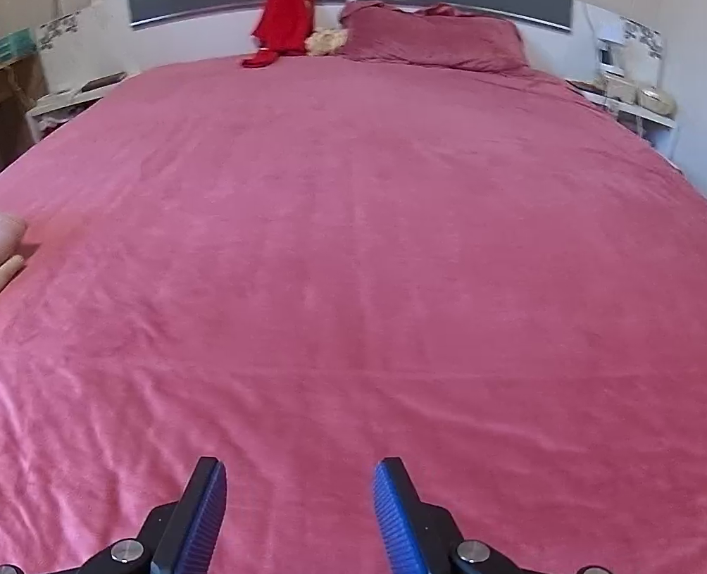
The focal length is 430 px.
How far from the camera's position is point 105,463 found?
0.794 feet

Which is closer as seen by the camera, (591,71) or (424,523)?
(424,523)

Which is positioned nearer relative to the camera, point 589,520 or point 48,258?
point 589,520

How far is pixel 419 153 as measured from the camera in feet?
2.147

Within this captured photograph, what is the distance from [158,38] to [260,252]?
1614 millimetres

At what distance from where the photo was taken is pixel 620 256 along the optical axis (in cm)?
47.8

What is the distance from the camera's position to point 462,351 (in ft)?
1.109

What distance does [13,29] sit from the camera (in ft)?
4.298

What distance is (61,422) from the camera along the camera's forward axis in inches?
10.34

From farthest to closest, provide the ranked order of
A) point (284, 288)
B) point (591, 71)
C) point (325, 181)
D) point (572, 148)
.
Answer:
1. point (591, 71)
2. point (572, 148)
3. point (325, 181)
4. point (284, 288)

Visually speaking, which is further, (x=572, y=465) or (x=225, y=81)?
(x=225, y=81)

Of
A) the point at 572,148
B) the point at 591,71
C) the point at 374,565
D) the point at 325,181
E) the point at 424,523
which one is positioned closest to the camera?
the point at 424,523

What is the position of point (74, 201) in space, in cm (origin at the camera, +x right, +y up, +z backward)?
(-39.7, 14.0, -54.1)

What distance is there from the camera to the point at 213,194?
1.738 ft

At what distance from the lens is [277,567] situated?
0.204 metres

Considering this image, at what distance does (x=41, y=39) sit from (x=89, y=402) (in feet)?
6.624

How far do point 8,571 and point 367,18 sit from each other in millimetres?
1781

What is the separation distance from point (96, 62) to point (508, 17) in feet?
5.692

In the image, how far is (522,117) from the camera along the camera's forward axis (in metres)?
0.919

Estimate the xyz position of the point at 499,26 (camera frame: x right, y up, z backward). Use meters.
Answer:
(0.604, 1.063, -1.482)

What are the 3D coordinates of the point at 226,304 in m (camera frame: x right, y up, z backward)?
(-0.108, -0.014, -0.365)

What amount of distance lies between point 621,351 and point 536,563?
22.4 cm

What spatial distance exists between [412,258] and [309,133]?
38.7cm
